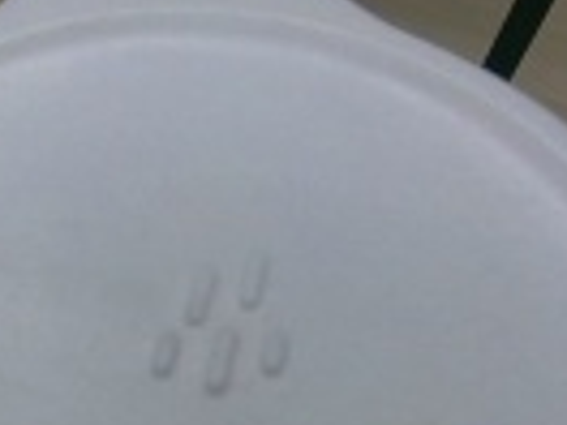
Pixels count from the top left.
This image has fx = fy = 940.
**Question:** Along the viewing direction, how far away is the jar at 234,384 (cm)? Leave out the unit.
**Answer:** 6.9

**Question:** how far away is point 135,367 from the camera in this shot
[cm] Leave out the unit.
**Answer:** 6.9

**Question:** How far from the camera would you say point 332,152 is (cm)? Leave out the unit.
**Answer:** 8.3

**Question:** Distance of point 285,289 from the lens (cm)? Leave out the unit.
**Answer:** 7.5

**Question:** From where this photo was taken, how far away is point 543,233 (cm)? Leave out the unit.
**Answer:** 8.2

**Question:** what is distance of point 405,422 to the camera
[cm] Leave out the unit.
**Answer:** 7.0

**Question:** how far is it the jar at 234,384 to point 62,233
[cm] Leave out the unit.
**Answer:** 1.9

